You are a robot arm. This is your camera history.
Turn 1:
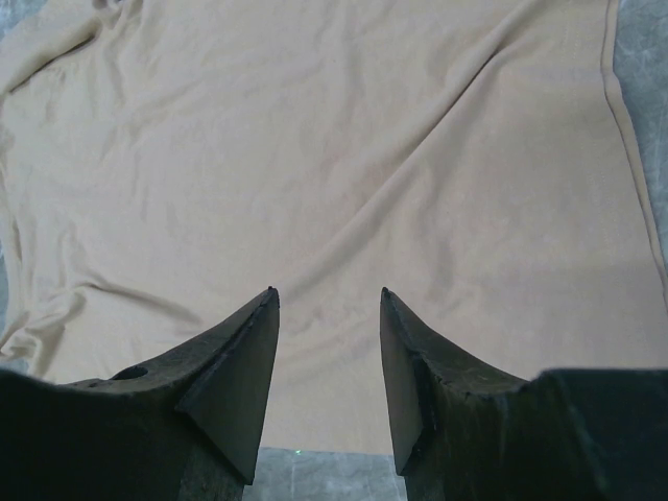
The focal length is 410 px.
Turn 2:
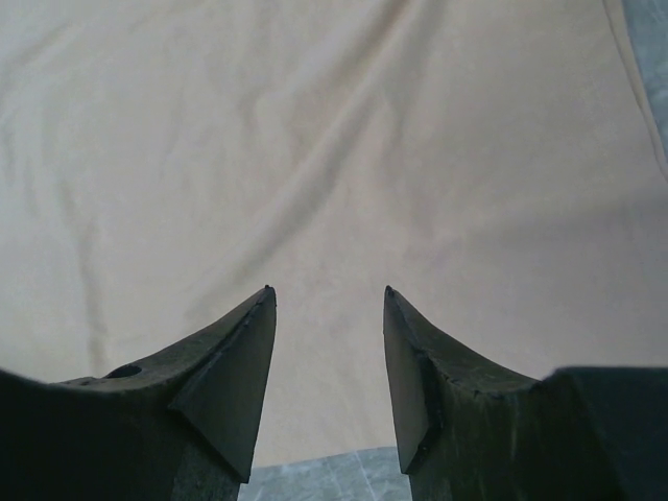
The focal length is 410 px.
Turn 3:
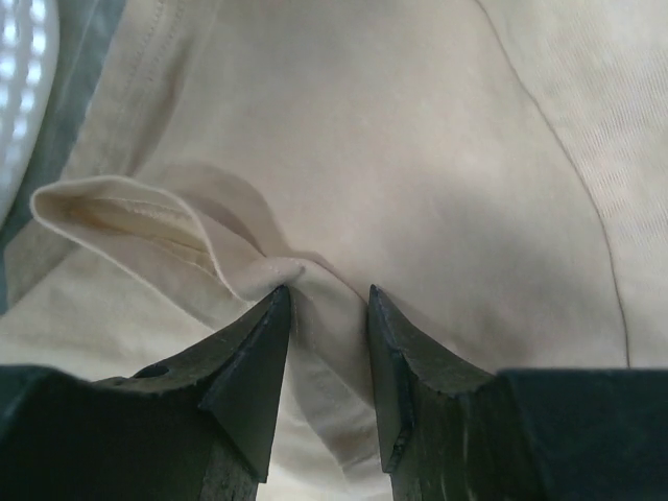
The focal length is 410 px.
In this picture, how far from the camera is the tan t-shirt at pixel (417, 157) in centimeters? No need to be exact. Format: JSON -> {"answer_cm": 18}
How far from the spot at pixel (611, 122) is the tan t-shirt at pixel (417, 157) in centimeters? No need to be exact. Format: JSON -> {"answer_cm": 7}
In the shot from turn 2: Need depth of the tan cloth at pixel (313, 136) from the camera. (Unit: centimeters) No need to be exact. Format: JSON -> {"answer_cm": 26}
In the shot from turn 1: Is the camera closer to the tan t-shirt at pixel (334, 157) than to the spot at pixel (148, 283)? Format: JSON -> {"answer": true}
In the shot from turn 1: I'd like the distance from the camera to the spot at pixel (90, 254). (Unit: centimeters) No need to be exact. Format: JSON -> {"answer_cm": 43}
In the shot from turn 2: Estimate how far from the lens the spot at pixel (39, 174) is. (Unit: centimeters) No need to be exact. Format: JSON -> {"answer_cm": 31}
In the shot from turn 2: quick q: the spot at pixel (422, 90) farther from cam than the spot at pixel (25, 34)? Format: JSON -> {"answer": false}
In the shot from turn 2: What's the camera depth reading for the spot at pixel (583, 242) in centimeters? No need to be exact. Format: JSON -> {"answer_cm": 23}
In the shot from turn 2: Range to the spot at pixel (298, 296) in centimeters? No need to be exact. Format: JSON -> {"answer_cm": 27}
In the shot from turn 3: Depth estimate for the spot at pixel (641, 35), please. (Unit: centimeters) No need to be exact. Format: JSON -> {"answer_cm": 12}
